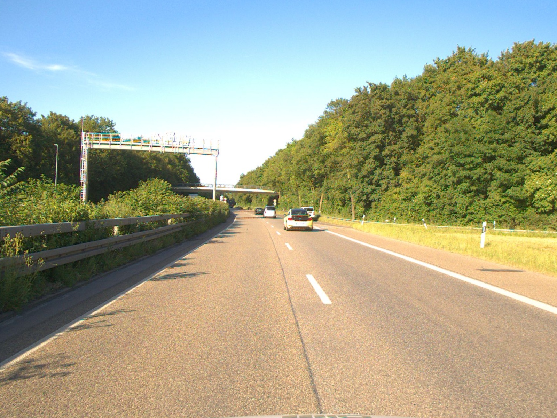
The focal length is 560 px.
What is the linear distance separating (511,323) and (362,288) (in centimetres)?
361

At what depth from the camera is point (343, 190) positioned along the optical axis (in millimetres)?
71724

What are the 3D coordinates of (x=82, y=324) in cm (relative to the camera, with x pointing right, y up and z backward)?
(-254, -143, -739)

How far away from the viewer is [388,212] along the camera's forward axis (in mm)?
58467

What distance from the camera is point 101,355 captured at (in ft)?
19.3

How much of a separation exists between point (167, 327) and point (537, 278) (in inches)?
372

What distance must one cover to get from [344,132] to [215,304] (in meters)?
55.0

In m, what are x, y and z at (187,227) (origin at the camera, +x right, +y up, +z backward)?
(-4.32, -0.83, -26.93)

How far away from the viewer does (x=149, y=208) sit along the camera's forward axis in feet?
72.2

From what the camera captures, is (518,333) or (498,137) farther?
(498,137)

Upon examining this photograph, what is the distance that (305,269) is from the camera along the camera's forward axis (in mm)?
14157

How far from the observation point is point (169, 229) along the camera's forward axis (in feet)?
72.5

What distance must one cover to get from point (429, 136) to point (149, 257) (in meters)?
42.6

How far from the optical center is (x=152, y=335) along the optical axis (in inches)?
266

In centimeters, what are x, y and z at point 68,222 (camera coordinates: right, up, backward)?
(-432, -25, -1171)

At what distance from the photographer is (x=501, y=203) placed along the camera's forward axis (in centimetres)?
4287

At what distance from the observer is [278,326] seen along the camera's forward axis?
7.38 metres

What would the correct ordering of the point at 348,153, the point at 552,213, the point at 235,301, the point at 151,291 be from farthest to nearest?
1. the point at 348,153
2. the point at 552,213
3. the point at 151,291
4. the point at 235,301

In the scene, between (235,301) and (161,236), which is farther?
(161,236)

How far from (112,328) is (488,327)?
4.89 m

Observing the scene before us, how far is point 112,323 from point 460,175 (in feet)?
142

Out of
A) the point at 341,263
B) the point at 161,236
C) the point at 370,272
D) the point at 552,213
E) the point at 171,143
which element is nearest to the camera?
the point at 370,272

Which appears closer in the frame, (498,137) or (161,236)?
(161,236)
